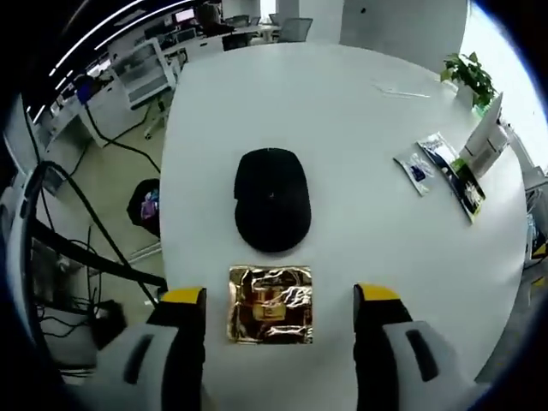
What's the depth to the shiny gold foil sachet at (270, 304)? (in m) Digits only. 0.123
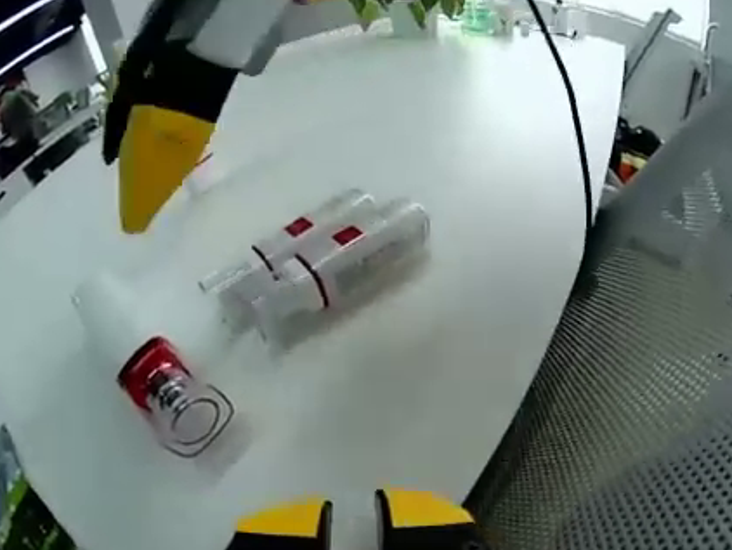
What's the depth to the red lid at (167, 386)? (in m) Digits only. 0.156
